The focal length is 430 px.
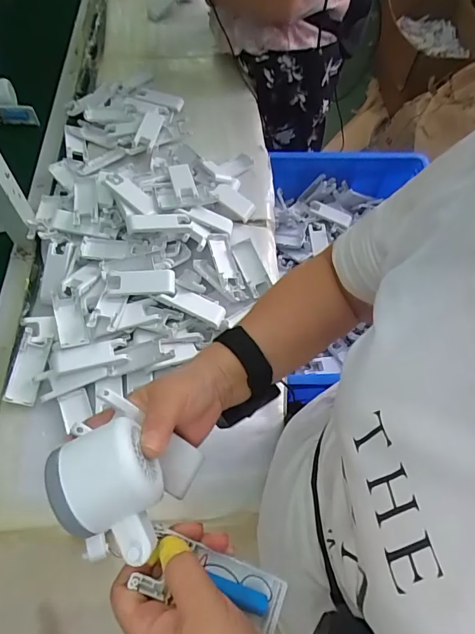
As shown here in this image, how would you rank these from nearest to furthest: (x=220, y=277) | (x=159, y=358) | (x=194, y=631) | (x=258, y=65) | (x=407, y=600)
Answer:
(x=407, y=600)
(x=194, y=631)
(x=159, y=358)
(x=220, y=277)
(x=258, y=65)

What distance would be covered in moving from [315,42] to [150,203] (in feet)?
1.56

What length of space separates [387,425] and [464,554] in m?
0.07

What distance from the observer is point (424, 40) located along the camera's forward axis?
176.2 centimetres

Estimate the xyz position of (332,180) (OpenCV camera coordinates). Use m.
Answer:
(0.209, -0.301, 0.941)

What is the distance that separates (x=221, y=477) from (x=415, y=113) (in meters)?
1.44

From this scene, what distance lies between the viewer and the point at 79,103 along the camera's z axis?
2.712 ft

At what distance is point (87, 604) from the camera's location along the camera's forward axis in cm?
48.5

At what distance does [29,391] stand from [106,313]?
5.81 inches

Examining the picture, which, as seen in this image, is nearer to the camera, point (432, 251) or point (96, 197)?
point (432, 251)

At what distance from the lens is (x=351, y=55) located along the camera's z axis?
3.092 feet

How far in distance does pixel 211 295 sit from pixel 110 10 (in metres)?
0.79

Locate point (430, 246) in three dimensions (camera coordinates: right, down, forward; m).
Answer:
(0.120, -0.044, 0.268)

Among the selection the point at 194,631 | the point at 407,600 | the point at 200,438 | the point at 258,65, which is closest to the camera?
the point at 407,600

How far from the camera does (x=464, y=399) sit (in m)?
0.21

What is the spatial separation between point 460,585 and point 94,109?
0.88 metres

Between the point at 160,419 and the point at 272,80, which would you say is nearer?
the point at 160,419

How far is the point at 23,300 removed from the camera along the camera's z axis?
0.68 metres

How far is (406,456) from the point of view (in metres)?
0.23

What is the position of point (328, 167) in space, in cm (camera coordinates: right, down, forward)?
(19.7, -32.3, 92.4)

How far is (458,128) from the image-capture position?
138.3cm

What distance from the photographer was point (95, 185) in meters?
0.70

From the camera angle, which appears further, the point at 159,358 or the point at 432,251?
the point at 159,358
